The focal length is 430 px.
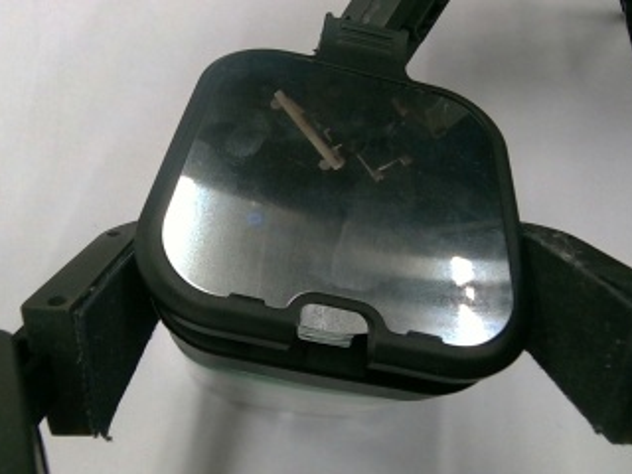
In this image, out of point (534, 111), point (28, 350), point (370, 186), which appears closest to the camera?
point (28, 350)

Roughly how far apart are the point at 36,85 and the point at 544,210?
9.87 inches

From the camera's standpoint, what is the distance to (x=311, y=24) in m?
0.24

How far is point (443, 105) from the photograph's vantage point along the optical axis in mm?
102

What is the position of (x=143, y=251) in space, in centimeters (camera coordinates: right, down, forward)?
(-3.1, 0.3, 7.5)

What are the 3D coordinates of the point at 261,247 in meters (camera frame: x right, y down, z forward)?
(-0.010, 0.002, 0.078)

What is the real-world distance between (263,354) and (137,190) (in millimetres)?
130

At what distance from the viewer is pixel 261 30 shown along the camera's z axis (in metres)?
0.23

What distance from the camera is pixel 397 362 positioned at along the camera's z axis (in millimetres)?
87

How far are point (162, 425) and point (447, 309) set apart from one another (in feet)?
0.36

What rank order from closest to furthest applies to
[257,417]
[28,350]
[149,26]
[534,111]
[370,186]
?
[28,350], [370,186], [257,417], [149,26], [534,111]

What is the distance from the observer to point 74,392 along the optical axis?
68mm

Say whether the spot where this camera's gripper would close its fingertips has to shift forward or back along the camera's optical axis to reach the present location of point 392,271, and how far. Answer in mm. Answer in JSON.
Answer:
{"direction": "back", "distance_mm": 24}

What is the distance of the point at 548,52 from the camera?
0.26m

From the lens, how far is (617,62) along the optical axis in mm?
270

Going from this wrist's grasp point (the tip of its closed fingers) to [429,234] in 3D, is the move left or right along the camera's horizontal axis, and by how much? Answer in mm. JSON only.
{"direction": "right", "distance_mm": 20}

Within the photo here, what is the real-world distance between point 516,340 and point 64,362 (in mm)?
78

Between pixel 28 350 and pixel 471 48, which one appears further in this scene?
pixel 471 48

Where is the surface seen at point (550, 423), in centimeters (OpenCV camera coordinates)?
(9.0, 7.2, 17.1)

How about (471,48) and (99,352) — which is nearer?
(99,352)

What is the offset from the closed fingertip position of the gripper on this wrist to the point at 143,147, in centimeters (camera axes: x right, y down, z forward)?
(-8.1, -4.3, 7.8)

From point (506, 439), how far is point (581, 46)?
23.7cm

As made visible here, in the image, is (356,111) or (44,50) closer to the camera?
(356,111)

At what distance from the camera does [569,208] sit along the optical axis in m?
0.22

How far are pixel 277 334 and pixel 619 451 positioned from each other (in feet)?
0.56

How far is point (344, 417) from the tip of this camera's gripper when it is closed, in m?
0.08

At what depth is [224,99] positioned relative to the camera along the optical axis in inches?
3.66
